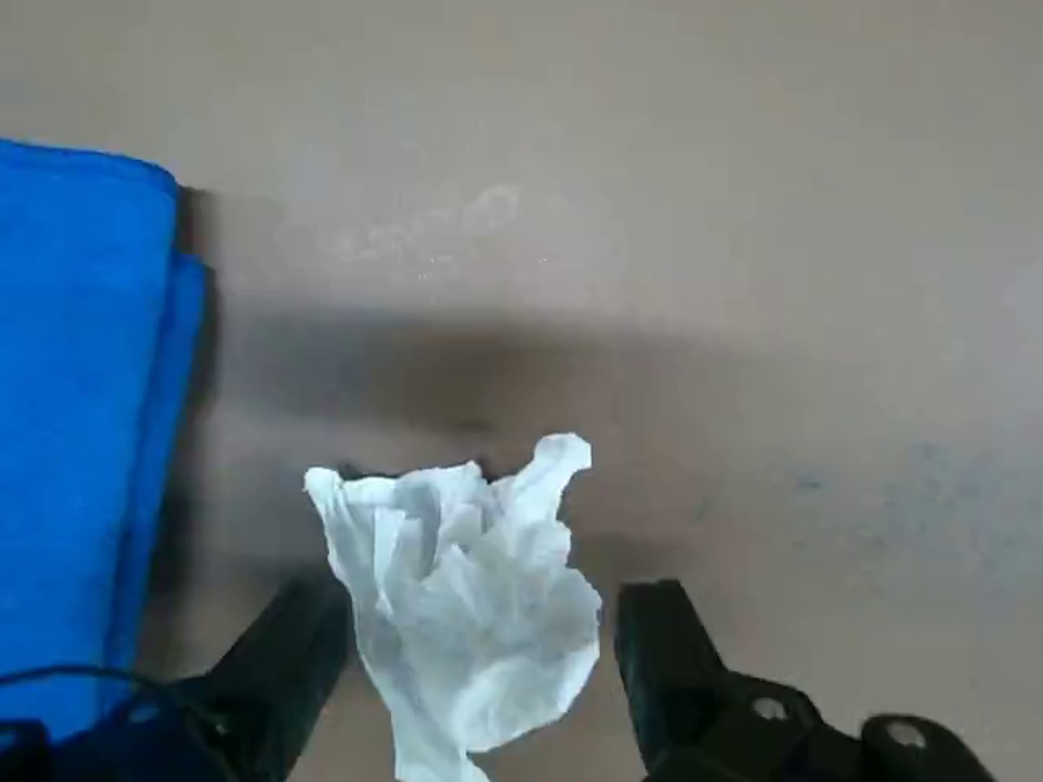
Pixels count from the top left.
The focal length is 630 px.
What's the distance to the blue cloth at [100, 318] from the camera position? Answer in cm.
About 15.4 centimetres

